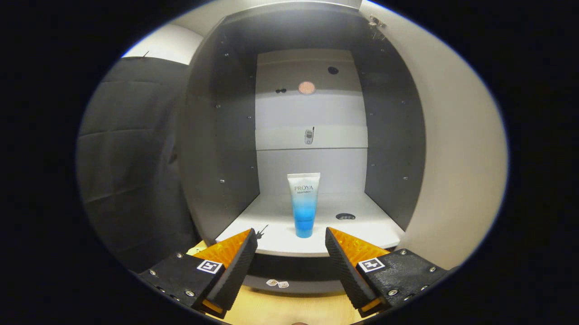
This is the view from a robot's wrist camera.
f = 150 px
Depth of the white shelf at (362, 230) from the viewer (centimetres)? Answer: 23 centimetres
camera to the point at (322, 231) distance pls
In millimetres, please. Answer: 246 millimetres
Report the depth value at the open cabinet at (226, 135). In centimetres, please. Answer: 27 centimetres
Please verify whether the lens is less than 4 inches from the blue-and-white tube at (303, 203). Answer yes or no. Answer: no
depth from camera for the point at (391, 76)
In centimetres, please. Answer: 19 centimetres
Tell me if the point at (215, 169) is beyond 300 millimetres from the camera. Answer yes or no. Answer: no
